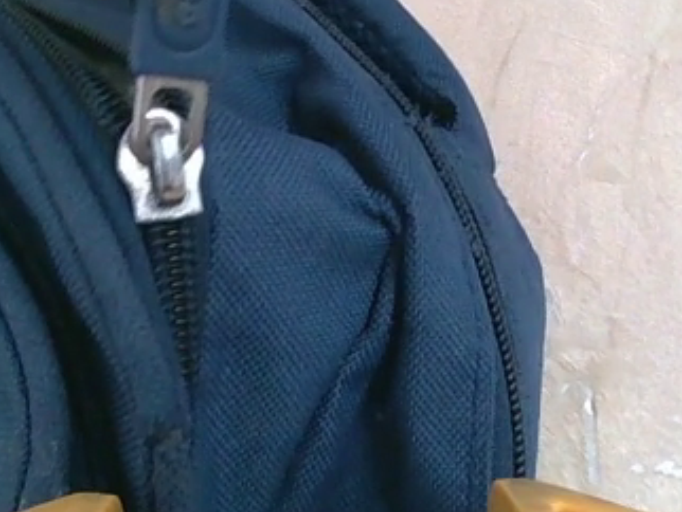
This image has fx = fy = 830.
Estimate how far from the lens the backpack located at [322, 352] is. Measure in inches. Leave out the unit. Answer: 5.0
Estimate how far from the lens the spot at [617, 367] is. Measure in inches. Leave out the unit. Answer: 8.8
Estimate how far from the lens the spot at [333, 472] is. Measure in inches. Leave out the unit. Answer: 5.1
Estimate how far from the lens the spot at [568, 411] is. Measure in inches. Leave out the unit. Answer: 8.7
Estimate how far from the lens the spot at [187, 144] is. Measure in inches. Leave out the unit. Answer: 3.8
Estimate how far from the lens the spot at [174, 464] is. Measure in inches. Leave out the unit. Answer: 4.1
